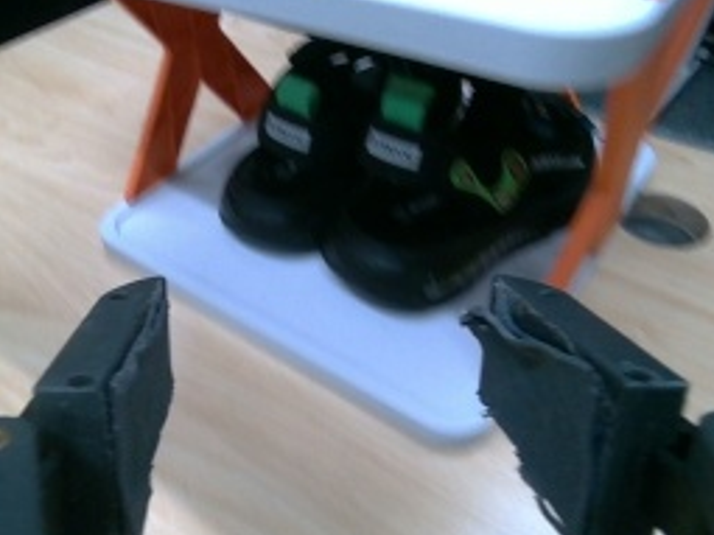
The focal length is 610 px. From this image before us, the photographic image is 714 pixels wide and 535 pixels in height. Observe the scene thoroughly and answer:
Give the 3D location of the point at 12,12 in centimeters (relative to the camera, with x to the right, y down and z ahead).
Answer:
(-40.4, -30.1, 67.0)

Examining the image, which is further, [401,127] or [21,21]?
[21,21]

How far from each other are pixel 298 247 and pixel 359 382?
8.8cm

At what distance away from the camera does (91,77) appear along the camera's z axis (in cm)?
49.3

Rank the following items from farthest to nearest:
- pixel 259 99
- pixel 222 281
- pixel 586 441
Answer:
pixel 259 99 → pixel 222 281 → pixel 586 441

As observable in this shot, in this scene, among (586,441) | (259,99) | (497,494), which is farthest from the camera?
(259,99)

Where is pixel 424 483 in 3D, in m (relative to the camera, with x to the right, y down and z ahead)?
(0.026, 0.087, 0.250)

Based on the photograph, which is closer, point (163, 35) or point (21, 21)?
point (163, 35)

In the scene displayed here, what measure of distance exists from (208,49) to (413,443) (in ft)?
0.825

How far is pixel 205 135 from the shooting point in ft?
1.409

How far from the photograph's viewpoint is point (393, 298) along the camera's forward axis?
294 millimetres

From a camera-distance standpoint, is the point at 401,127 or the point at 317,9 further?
the point at 401,127

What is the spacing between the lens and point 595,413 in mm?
81

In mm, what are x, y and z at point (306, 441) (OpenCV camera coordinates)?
(-22, 75, 260)

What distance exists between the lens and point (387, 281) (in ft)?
0.946

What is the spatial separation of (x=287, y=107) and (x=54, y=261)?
0.164m

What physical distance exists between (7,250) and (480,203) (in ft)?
0.884

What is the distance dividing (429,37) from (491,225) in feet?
0.472

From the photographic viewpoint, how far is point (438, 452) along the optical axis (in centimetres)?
26.0

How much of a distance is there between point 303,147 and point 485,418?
0.485ft

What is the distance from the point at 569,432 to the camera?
0.085 m

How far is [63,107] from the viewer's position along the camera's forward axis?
45.7 centimetres

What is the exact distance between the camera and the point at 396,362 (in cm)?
27.9
